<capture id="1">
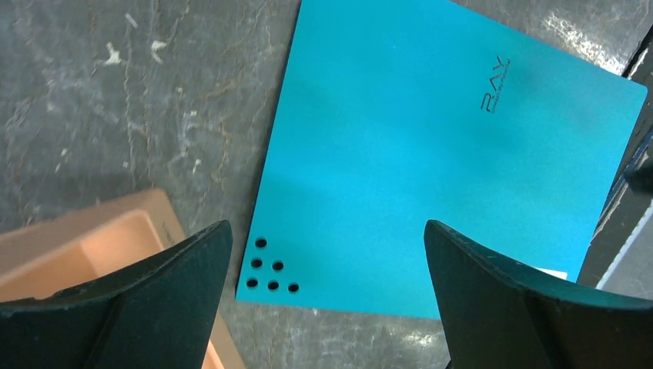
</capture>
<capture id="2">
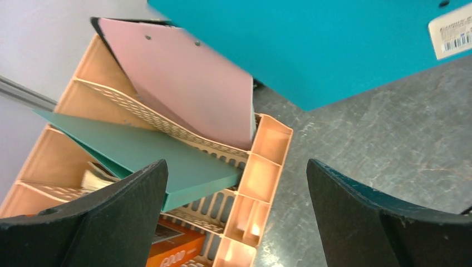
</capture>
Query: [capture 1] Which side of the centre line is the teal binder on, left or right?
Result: right
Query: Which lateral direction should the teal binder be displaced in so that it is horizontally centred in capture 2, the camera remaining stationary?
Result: left
